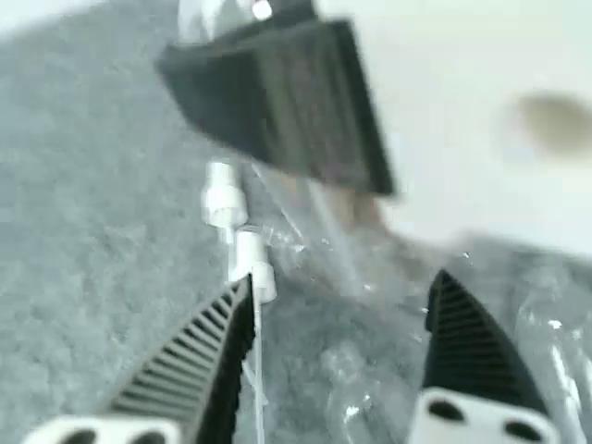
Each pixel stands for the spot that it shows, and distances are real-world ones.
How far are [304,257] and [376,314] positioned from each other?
0.156ft

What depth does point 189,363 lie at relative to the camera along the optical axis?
90 millimetres

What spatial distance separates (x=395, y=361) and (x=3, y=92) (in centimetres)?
31.9

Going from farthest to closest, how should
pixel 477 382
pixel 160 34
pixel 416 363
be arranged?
pixel 160 34, pixel 416 363, pixel 477 382

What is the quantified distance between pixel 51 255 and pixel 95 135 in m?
0.08

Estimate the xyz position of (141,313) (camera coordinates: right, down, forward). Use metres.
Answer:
(-0.080, 0.045, 0.219)

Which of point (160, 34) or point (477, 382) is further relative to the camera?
point (160, 34)

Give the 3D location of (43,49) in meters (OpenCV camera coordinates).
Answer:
(-0.192, -0.136, 0.320)

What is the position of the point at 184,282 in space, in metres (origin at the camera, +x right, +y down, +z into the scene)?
(-0.059, 0.030, 0.223)

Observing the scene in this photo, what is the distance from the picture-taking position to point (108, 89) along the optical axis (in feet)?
0.95

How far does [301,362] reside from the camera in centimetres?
20.3

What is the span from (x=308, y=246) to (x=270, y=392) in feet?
0.25

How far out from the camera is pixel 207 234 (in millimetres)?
235

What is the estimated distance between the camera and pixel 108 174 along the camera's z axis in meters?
0.26

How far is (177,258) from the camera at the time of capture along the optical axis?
0.23 metres

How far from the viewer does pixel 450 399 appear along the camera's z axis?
7.4 centimetres

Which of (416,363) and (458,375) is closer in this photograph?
(458,375)

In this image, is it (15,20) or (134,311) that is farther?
(15,20)

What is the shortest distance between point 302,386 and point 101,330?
108 millimetres

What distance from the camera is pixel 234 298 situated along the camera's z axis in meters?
0.12

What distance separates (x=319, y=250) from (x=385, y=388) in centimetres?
7.6

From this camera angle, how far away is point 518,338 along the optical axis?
20.2 centimetres

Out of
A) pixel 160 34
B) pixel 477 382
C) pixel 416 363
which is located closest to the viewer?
pixel 477 382
